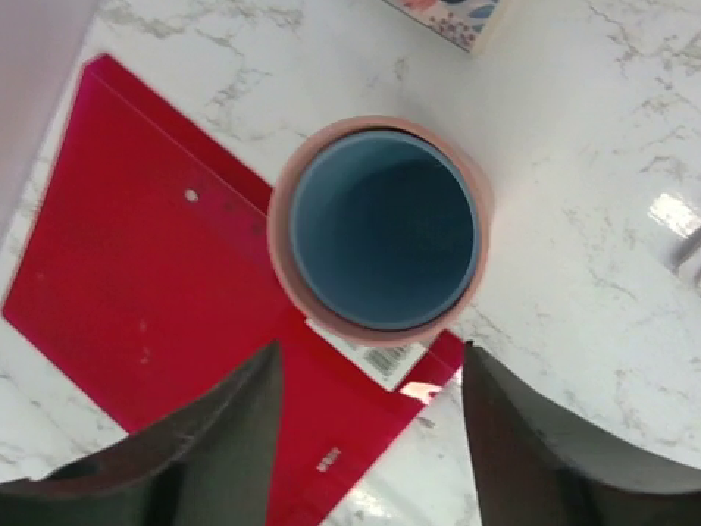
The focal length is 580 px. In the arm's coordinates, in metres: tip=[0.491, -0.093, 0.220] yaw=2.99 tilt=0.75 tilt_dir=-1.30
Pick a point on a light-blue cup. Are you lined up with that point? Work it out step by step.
Light-blue cup: at (384, 225)
Spot straight below the gripper: (442, 297)
Gap right in the image ≈ -0.057 m
Gap up in the image ≈ 0.017 m
Image right, in the arm's axes = (cos(yaw), sin(yaw)) = (cos(2.99), sin(2.99)) = (-0.989, 0.151)
Image up, in the arm's axes = (-sin(yaw), cos(yaw)) = (-0.151, -0.989)
Move = gap right × image right + gap up × image up = -0.057 × (-0.989, 0.151) + 0.017 × (-0.151, -0.989) = (0.054, -0.025) m
Target = tip + move = (0.491, -0.093) + (0.054, -0.025) = (0.545, -0.118) m
Distance to move = √(0.054² + (-0.025)²) = 0.060 m
Lined up (within 0.02 m)? 0.060 ≥ 0.02, so no
